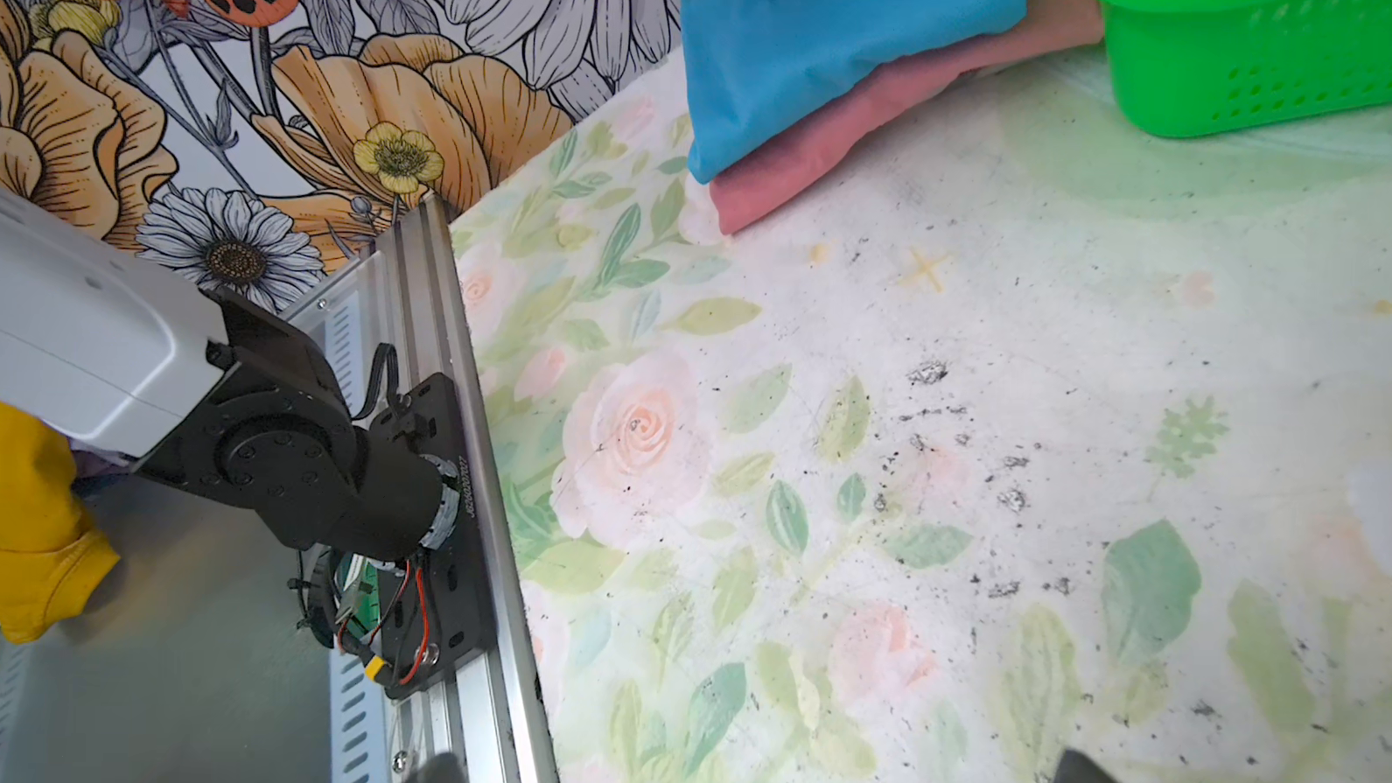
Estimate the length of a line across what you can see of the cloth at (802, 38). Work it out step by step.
Physical span ≈ 14.4 cm
Edge pixels: (683, 38), (965, 38)
Span in the image = 965 - 683 = 282 px
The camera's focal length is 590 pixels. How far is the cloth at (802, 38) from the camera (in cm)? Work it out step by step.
Distance from the camera = focal length * physical span / span in the image = 590 * 14.4 / 282 = 30.1 cm
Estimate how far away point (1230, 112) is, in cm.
25.6
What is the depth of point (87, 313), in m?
0.200
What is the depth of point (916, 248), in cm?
31.5
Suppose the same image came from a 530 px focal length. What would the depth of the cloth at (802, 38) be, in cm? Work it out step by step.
Distance from the camera = focal length * physical span / span in the image = 530 * 14.4 / 282 = 27.1 cm
